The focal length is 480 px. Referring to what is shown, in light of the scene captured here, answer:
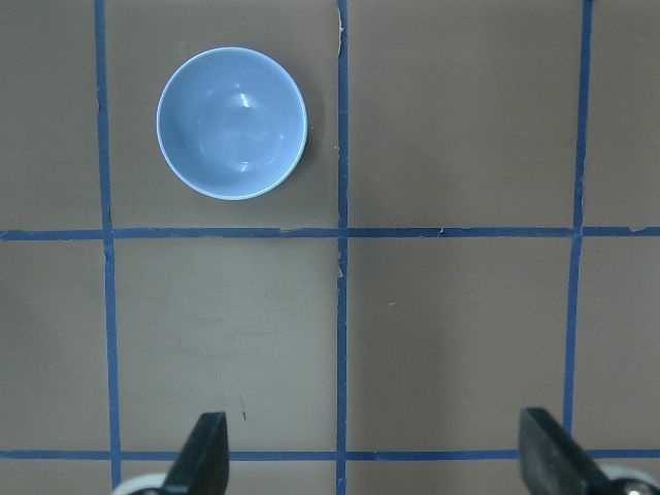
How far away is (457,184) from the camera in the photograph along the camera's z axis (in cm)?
48.6

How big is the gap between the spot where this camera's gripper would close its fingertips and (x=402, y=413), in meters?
0.37

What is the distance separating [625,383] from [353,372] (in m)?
0.29

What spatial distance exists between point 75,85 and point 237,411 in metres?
0.37

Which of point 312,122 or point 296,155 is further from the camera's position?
point 312,122

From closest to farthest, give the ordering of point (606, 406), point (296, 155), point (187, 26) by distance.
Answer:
point (296, 155), point (187, 26), point (606, 406)

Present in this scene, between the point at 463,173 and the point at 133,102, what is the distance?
34.0 cm

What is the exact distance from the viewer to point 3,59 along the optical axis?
1.563 feet

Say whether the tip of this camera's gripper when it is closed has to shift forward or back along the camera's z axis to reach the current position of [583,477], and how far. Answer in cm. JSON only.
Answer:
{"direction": "back", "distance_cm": 5.1}

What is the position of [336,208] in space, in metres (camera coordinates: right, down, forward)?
(0.004, -0.042, 0.488)

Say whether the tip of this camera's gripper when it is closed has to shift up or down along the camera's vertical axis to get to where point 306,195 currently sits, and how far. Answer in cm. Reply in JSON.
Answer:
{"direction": "up", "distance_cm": 11.3}

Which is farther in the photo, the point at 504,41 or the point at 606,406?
the point at 606,406

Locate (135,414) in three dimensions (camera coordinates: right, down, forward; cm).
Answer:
(-20.9, 17.4, 50.6)

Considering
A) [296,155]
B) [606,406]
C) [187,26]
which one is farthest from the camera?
[606,406]

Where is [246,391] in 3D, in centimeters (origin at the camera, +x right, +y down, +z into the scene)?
(-9.0, 14.9, 50.4)

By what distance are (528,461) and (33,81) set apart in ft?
1.78

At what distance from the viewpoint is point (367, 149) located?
19.01 inches

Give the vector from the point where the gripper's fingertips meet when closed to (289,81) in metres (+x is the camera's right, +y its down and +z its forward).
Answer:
(-0.051, -0.205, 0.262)

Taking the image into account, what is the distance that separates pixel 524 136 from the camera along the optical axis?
481 millimetres

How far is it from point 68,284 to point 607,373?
0.57 m

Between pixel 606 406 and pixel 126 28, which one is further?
pixel 606 406

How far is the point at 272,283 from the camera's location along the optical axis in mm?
495

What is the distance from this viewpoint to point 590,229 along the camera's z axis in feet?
1.60

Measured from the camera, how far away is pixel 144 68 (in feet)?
1.56

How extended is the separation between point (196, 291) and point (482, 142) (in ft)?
1.08

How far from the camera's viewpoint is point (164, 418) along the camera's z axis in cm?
50.6

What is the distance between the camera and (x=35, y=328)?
49.9 centimetres
